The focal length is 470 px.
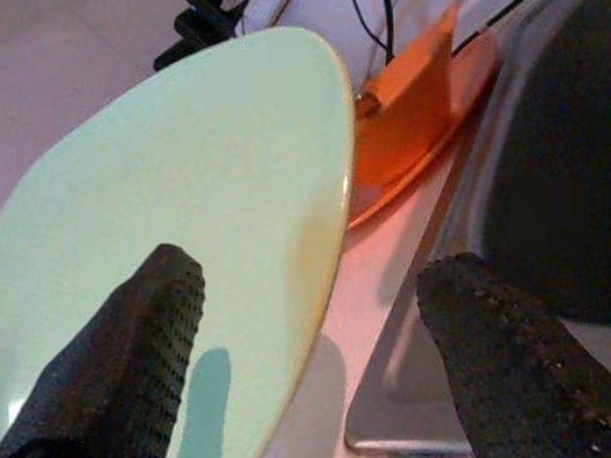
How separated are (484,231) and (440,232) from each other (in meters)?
0.024

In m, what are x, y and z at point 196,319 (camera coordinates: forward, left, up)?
(0.094, 0.022, -0.018)

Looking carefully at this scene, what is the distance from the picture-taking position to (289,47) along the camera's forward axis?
0.159m

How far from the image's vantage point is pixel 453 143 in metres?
0.348

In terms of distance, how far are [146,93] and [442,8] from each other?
1.245 ft

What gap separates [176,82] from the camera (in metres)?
0.208

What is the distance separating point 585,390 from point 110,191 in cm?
19.8

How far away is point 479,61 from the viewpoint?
1.247 feet

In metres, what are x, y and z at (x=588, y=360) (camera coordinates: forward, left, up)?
(0.067, -0.040, -0.019)

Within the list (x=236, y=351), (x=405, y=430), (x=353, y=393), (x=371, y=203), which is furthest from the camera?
(x=371, y=203)

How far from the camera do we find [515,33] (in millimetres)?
389

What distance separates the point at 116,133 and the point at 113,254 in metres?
0.070

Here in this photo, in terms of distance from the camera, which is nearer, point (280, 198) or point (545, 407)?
point (545, 407)

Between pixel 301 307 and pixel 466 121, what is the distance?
0.952 feet

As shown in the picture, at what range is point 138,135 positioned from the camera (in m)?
0.214

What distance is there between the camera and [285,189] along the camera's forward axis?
0.138m

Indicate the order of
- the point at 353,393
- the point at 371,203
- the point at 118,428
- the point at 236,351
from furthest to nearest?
the point at 371,203 → the point at 353,393 → the point at 236,351 → the point at 118,428

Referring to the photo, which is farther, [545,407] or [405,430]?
[405,430]

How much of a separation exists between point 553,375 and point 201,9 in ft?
2.529

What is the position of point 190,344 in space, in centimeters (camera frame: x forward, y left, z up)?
(8.9, 2.2, -2.2)

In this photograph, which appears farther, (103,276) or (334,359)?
(334,359)

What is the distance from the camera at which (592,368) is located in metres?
0.066

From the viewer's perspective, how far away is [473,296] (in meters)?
0.083
